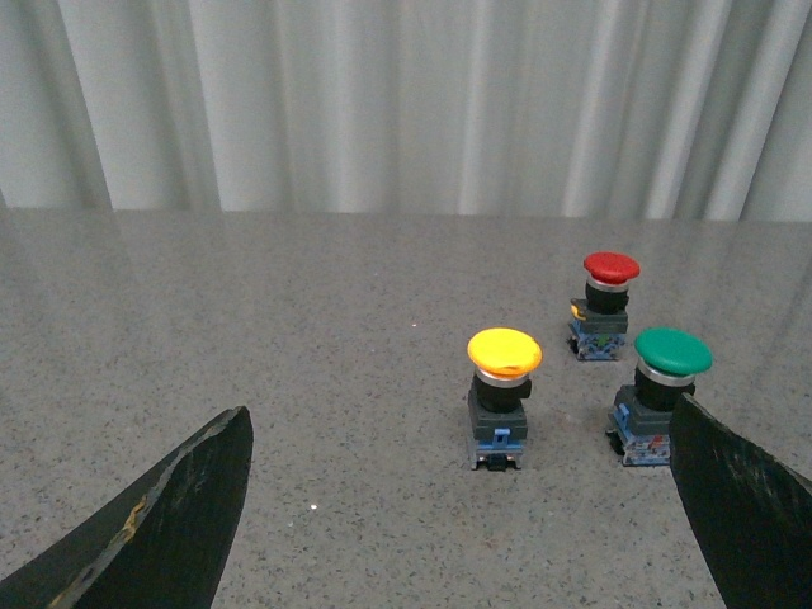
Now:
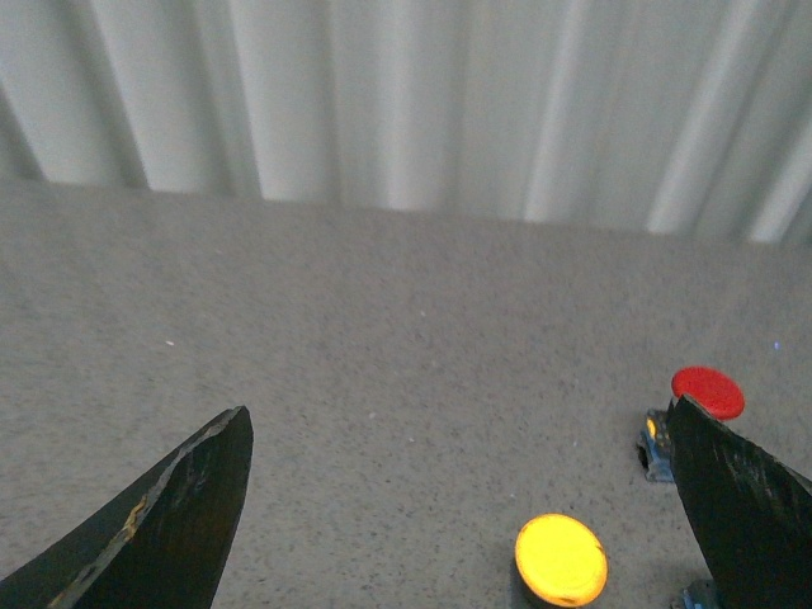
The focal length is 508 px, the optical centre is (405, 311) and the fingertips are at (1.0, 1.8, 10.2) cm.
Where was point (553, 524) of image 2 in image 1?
[496, 332]
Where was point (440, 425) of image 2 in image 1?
[399, 340]
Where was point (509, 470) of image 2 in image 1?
[461, 363]
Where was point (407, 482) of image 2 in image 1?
[373, 377]
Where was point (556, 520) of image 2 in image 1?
[499, 331]
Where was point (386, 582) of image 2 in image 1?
[361, 440]
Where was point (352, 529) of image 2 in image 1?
[326, 409]
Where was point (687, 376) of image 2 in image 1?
[595, 257]
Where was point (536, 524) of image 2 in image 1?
[482, 334]
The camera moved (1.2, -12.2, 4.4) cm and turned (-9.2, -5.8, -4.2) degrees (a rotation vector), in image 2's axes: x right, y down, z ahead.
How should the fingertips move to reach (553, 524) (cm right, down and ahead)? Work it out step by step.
Same point in image 1: (496, 332)
Lens distortion: small
With the camera's turn undone = (496, 332) rotated by (9.2, 5.8, 4.2) degrees = (552, 258)
Disparity in y = 258 - 524 = -266 px
Pixels from centre = 258 - 311 = -53 px
Depth = (focal length · move down - pixels from centre · move ahead) / disparity = (508 · (-12.2) - (-53) · 4.4) / (-266) = (-6197.6 - (-233.2)) / (-266) = -5964.4 / (-266) = 22.4 cm
Right of the camera = (x - centre x) · depth / focal length = (553 - 405) · 22.4 / 508 = 6.5 cm
Down from the camera = (y - centre y) · depth / focal length = (524 - 311) · 22.4 / 508 = 9.4 cm
From the fingertips = (right, down, depth) - fingertips = (6.5, 9.4, 22.4) - (1.0, 1.8, 10.2) = (5.5, 7.6, 12.2) cm
Would the fingertips close on that exact spot? no
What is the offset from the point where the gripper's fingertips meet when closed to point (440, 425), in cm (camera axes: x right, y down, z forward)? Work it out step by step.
Same point in image 1: (399, 340)
Lens distortion: small
With the camera's turn undone = (399, 340) rotated by (9.2, 5.8, 4.2) degrees = (452, 260)
Disparity in y = 260 - 425 = -165 px
Pixels from centre = 260 - 311 = -51 px
Depth = (focal length · move down - pixels from centre · move ahead) / disparity = (508 · (-12.2) - (-51) · 4.4) / (-165) = (-6197.6 - (-224.4)) / (-165) = -5973.2 / (-165) = 36.2 cm
Right of the camera = (x - centre x) · depth / focal length = (440 - 405) · 36.2 / 508 = 2.5 cm
Down from the camera = (y - centre y) · depth / focal length = (425 - 311) · 36.2 / 508 = 8.1 cm
From the fingertips = (right, down, depth) - fingertips = (2.5, 8.1, 36.2) - (1.0, 1.8, 10.2) = (1.5, 6.3, 26.0) cm
Would the fingertips close on that exact spot? no
